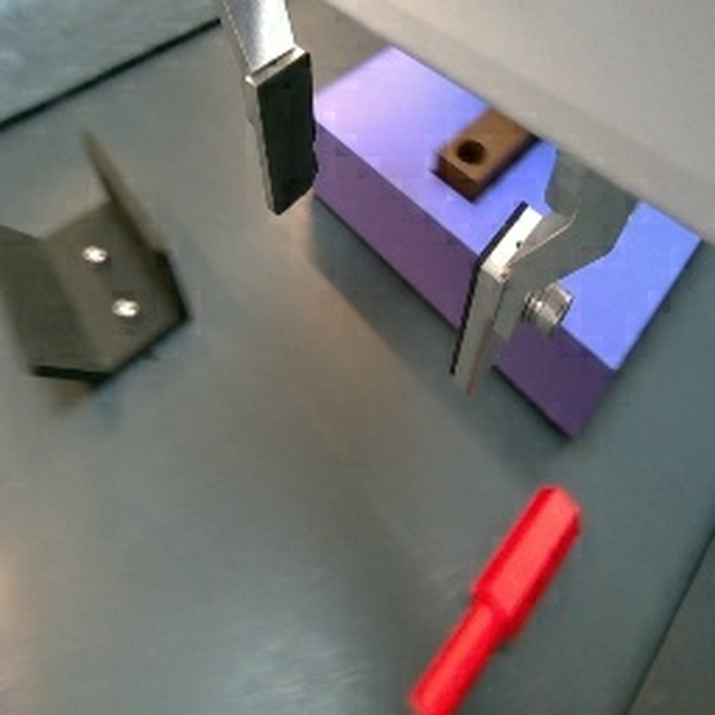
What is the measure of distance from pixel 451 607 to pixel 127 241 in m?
0.278

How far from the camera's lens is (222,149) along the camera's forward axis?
371 mm

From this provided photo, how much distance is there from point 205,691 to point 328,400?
12.4cm

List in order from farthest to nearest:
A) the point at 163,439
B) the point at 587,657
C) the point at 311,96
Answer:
1. the point at 163,439
2. the point at 587,657
3. the point at 311,96

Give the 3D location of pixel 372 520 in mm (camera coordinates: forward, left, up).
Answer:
(223, -12, -63)

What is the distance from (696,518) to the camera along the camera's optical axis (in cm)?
22.0

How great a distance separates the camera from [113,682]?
0.192m

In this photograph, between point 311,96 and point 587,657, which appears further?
point 587,657

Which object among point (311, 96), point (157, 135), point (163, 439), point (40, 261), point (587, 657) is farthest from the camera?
point (157, 135)

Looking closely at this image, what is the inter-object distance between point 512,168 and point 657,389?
13.1cm

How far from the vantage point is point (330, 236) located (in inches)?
12.58

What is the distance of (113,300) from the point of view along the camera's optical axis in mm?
286

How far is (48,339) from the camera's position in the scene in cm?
24.6

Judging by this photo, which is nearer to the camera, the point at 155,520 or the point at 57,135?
the point at 155,520

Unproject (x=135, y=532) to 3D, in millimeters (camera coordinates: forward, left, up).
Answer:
(223, 110, -68)

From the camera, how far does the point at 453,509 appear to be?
22.5 centimetres

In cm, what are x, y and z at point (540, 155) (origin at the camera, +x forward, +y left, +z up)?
(27.1, -11.9, 9.5)

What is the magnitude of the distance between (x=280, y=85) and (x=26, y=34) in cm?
38.9

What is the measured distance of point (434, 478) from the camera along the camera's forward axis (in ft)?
0.764

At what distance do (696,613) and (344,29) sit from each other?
468 millimetres

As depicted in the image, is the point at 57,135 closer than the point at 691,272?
No

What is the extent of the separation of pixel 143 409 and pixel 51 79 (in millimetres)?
304

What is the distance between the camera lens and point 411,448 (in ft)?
0.791
